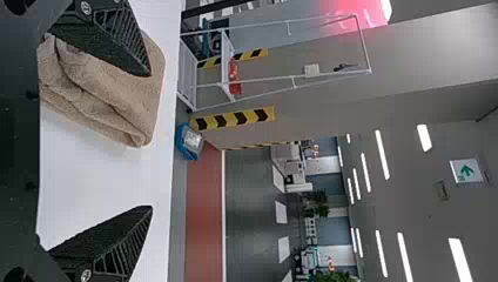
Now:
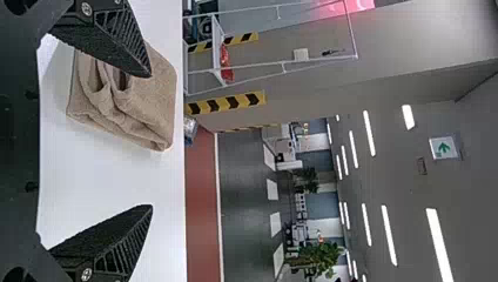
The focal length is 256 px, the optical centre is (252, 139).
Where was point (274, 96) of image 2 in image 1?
[283, 112]
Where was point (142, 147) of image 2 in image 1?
[111, 139]
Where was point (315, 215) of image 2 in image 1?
[325, 241]
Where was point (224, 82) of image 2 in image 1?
[233, 97]
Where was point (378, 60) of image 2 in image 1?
[393, 76]
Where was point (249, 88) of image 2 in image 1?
[258, 104]
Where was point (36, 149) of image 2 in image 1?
on the gripper
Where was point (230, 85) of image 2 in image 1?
[239, 100]
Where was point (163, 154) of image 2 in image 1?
[144, 154]
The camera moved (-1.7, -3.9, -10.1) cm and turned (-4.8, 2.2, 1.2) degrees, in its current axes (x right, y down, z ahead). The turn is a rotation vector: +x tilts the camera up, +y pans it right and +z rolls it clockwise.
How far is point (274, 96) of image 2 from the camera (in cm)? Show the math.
In image 1: (283, 112)
Lens distortion: small
With the camera's turn undone = (283, 112) rotated by (4.8, -2.2, -1.2) degrees = (273, 90)
Disparity in y = 90 − 96 = -6 px, too small to triangulate
Depth by eye ≈ 225.6 cm
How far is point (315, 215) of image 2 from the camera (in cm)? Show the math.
In image 1: (325, 241)
Lens distortion: small
With the camera's turn undone = (325, 241) rotated by (4.8, -2.2, -1.2) degrees = (314, 215)
Disparity in x = 314 − 315 = -1 px, too small to triangulate
Depth by eye ≈ 1078.2 cm
